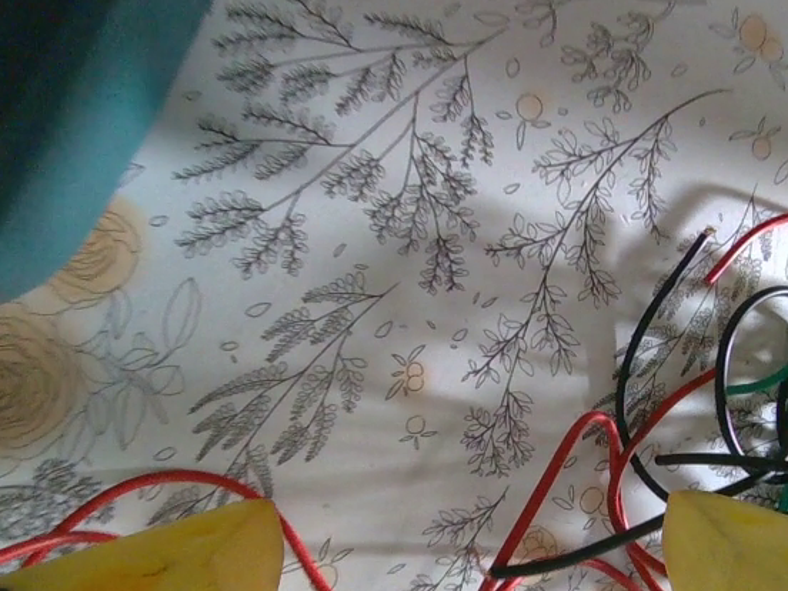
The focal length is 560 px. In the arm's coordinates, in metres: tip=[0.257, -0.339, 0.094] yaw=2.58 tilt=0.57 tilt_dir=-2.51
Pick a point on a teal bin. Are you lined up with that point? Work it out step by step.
Teal bin: pixel (72, 104)
Going straight down, the gripper lands at: (412, 451)
Gap right in the image ≈ -0.080 m
Gap up in the image ≈ 0.086 m
Image right, in the arm's axes = (cos(yaw), sin(yaw)) = (cos(2.58), sin(2.58)) = (-0.846, 0.533)
Image up, in the arm's axes = (-sin(yaw), cos(yaw)) = (-0.533, -0.846)
Move = gap right × image right + gap up × image up = -0.080 × (-0.846, 0.533) + 0.086 × (-0.533, -0.846) = (0.022, -0.115) m
New position = tip + move = (0.257, -0.339) + (0.022, -0.115) = (0.279, -0.454) m
Length of the move = √(0.022² + (-0.115)²) = 0.117 m
Lined up (within 0.02 m)? 0.117 ≥ 0.02, so no
